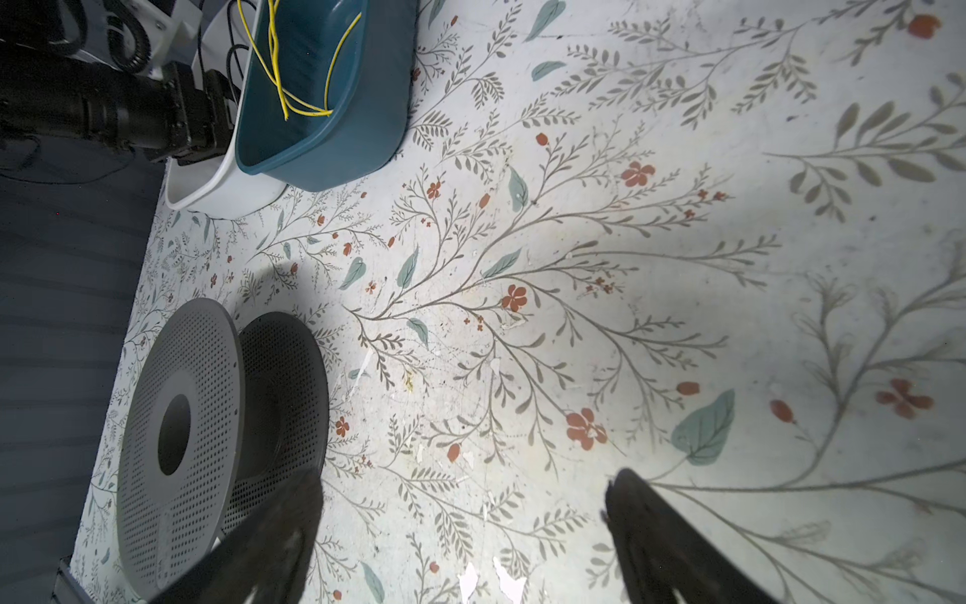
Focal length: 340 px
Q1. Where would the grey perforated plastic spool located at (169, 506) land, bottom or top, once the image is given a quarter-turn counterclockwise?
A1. bottom

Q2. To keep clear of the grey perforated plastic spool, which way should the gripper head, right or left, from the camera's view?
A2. right

